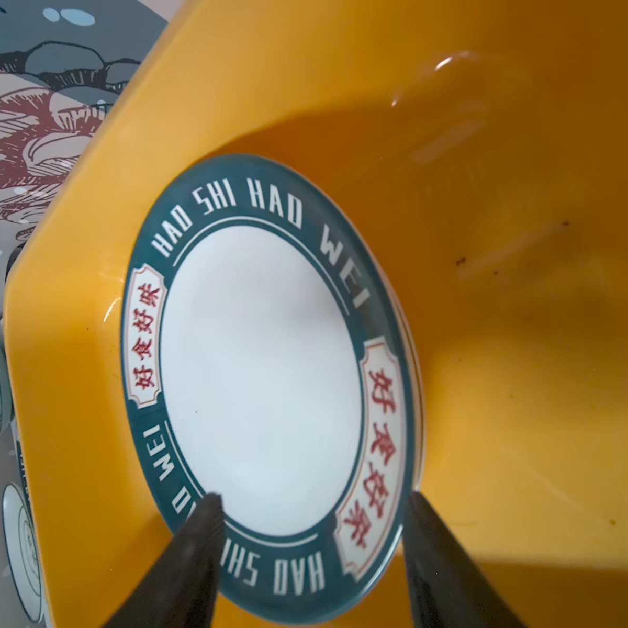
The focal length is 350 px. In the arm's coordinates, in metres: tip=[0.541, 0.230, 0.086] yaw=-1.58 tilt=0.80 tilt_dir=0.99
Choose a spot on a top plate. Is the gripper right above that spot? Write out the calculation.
Top plate: at (258, 381)
Spot straight below the gripper: (372, 463)
Error right in the image ≈ -0.061 m
Error up in the image ≈ 0.015 m
Image right, in the arm's axes = (cos(yaw), sin(yaw)) = (cos(-1.58), sin(-1.58)) = (-0.009, -1.000)
Image up, in the arm's axes = (-sin(yaw), cos(yaw)) = (1.000, -0.009)
Move = error right * image right + error up * image up = -0.061 * (-0.009, -1.000) + 0.015 * (1.000, -0.009) = (0.016, 0.061) m
Target = tip + move = (0.541, 0.230) + (0.016, 0.061) = (0.557, 0.291) m
Distance to move = sqrt(0.016^2 + 0.061^2) = 0.063 m
Lined up (within 0.02 m)? 0.063 >= 0.02, so no
